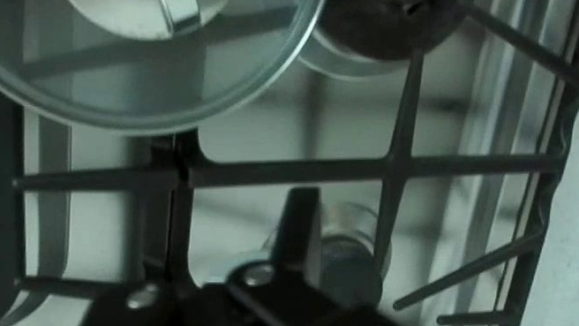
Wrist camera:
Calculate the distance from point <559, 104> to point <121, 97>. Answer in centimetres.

31 centimetres

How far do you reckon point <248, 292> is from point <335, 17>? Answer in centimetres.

29 centimetres

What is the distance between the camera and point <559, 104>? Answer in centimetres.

45 centimetres

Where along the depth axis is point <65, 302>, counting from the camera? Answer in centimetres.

48 centimetres

